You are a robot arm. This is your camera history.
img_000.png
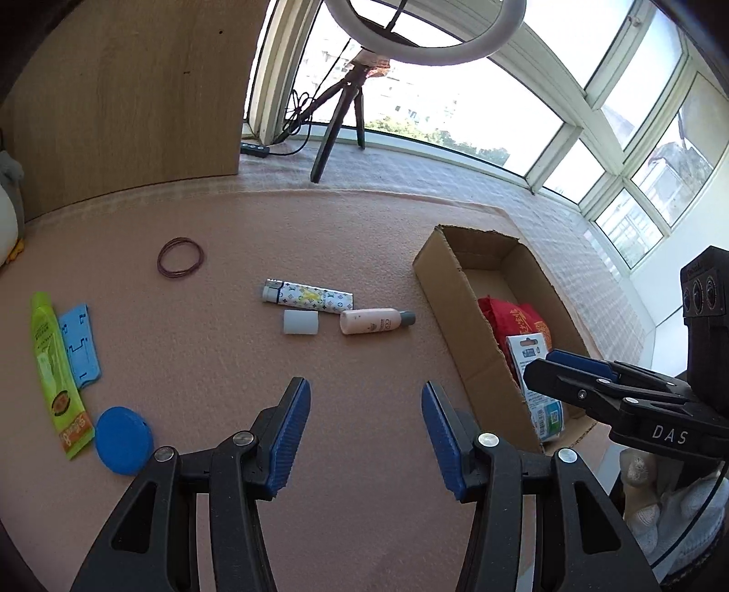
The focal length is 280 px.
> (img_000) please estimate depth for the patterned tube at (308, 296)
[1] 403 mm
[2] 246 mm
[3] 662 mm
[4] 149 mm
2
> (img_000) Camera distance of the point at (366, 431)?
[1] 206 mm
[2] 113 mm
1
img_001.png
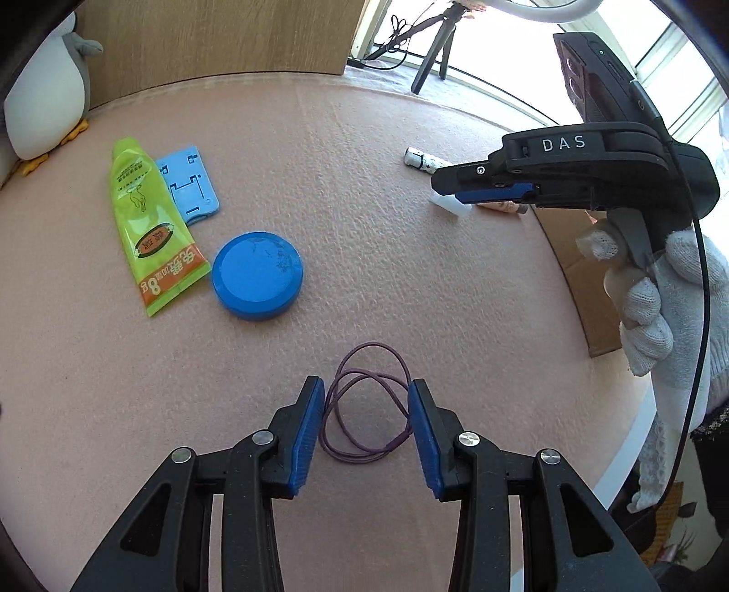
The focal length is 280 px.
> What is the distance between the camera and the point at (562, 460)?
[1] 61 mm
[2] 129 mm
1
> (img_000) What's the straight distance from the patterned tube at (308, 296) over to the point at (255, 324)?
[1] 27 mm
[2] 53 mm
2
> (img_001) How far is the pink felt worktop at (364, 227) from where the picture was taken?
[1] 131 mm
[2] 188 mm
2
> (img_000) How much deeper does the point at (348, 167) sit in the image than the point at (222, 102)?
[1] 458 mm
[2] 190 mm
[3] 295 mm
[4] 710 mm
2
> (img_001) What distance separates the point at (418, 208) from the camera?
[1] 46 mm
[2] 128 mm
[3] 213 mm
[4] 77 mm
3
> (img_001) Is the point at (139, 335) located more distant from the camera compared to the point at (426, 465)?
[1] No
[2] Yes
2
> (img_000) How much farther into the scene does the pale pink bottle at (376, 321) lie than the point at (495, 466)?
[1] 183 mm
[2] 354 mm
1
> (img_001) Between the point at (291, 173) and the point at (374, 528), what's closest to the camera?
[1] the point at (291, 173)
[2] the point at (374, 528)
2
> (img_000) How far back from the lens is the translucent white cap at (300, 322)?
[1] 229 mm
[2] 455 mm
1
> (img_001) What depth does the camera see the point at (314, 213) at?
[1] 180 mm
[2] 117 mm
1
